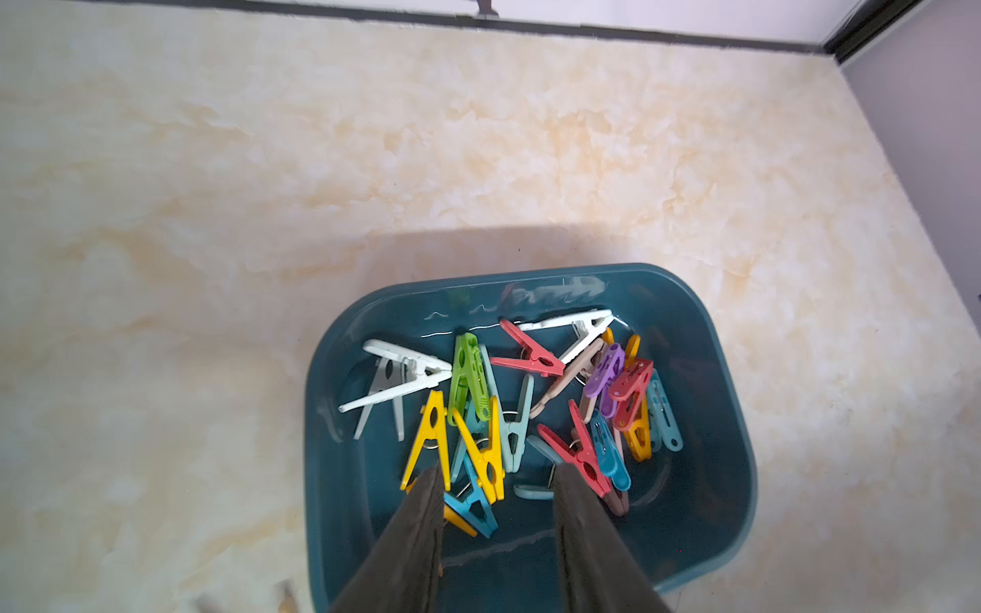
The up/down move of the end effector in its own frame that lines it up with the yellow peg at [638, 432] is 11.4 cm down.
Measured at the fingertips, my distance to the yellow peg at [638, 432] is 20.2 cm.
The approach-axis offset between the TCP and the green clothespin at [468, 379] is 11.2 cm.
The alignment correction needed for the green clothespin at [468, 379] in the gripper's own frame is 1.5 cm left and 5.6 cm down.
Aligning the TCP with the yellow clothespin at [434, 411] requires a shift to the left.
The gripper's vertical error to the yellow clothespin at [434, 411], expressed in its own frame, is 7.3 cm down.
